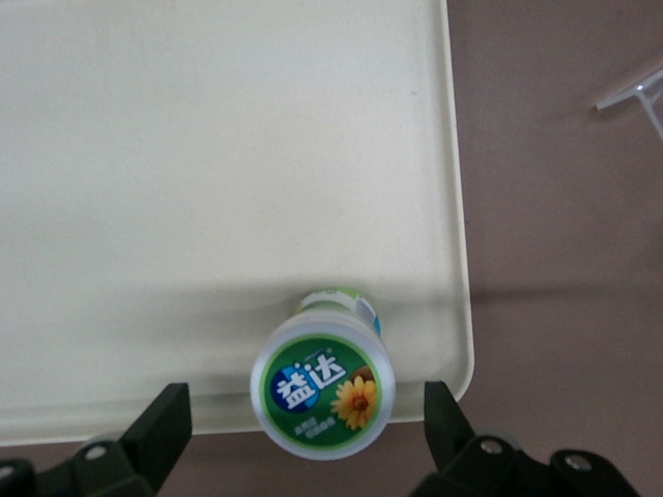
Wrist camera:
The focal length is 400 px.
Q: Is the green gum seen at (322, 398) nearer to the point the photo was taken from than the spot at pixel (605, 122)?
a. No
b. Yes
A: b.
